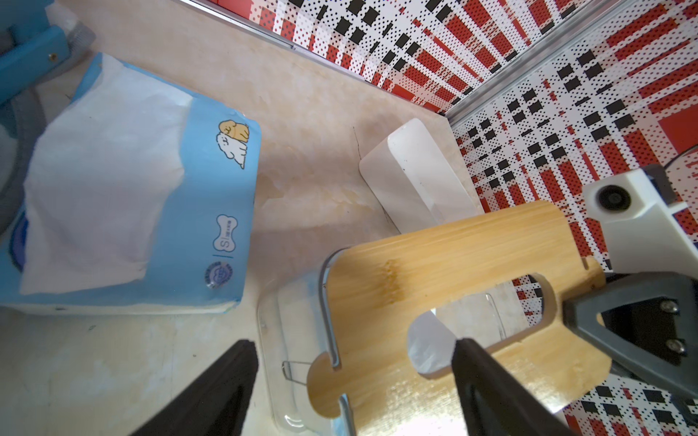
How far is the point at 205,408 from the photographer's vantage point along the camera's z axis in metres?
0.065

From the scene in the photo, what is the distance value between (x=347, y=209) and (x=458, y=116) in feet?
1.723

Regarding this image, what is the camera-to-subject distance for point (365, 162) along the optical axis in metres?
0.335

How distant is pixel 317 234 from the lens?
267 mm

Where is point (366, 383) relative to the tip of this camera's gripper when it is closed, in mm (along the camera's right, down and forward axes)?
(6, 20, 14)

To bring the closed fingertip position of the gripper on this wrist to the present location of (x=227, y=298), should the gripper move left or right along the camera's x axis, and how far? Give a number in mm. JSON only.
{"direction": "left", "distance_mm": 74}

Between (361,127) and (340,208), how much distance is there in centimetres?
15.3

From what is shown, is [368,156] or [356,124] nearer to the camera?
[368,156]

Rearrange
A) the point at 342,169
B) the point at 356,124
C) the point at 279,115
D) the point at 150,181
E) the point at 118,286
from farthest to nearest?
the point at 356,124
the point at 342,169
the point at 279,115
the point at 150,181
the point at 118,286

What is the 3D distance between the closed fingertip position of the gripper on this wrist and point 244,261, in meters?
0.096

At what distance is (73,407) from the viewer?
13.2 centimetres

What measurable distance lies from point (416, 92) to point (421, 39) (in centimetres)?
12.1

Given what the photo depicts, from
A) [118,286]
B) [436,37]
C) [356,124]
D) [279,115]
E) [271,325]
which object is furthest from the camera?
[436,37]

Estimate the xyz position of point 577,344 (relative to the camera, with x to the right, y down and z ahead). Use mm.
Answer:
(140, 76, 152)

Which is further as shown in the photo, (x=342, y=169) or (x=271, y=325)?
(x=342, y=169)

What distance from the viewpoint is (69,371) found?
13.5 centimetres

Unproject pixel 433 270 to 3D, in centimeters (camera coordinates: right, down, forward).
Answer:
(4.2, 2.7, 13.0)

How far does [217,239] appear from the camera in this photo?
15.0 centimetres

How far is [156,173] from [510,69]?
2.312ft

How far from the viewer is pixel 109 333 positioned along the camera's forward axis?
14.8 cm

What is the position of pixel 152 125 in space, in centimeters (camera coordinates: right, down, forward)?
(-12.2, -5.1, 14.8)

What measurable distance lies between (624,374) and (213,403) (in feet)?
0.835

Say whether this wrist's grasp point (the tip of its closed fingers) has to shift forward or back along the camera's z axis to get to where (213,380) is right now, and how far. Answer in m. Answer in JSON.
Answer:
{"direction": "back", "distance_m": 0.025}

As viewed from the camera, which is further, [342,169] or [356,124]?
[356,124]

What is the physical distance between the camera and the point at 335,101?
368mm

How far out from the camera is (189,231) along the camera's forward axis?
0.463 feet

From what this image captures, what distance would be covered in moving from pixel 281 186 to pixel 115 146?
5.44 inches
